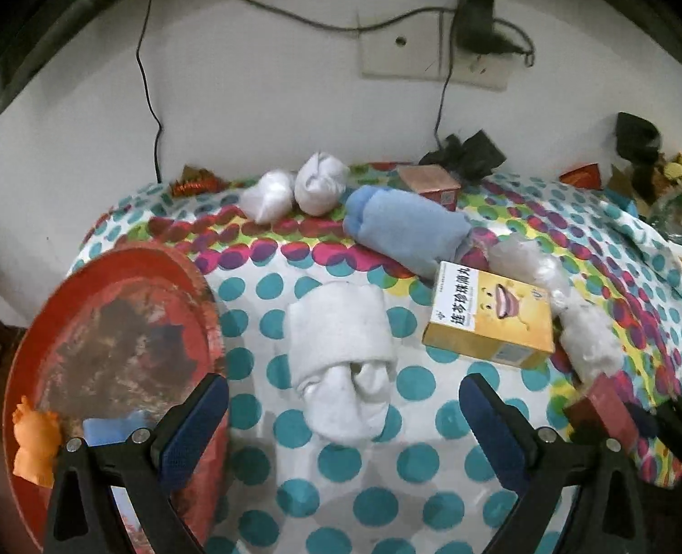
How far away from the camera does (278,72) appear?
0.238 m

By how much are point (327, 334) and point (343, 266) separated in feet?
0.316

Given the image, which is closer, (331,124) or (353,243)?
(353,243)

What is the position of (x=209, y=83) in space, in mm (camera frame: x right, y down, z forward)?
(-150, -224, 238)

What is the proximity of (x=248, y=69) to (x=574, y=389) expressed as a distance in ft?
1.367

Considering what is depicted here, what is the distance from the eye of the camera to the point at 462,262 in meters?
0.218

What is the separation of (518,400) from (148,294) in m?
0.316

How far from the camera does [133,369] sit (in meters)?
0.173

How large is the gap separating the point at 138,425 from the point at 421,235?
8.80 inches

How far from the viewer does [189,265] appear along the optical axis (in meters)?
0.186

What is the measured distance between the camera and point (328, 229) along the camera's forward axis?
255 millimetres

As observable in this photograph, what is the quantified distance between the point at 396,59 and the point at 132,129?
1.112ft

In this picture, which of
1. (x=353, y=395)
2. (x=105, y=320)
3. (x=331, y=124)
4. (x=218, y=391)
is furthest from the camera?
(x=331, y=124)

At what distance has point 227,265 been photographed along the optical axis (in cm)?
23.6

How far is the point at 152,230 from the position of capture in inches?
10.79

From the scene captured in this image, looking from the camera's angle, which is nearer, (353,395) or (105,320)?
(353,395)

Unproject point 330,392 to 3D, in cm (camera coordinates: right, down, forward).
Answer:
(-0.5, 5.4, 12.2)

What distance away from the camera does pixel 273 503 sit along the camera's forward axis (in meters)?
0.115

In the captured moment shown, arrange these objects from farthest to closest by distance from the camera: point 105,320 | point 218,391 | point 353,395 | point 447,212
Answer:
point 105,320 → point 447,212 → point 353,395 → point 218,391

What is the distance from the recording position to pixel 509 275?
0.590ft

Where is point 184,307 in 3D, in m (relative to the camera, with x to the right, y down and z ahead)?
(-0.131, 0.023, 0.209)

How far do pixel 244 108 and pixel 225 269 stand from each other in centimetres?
19.3

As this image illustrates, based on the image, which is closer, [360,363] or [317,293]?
[360,363]
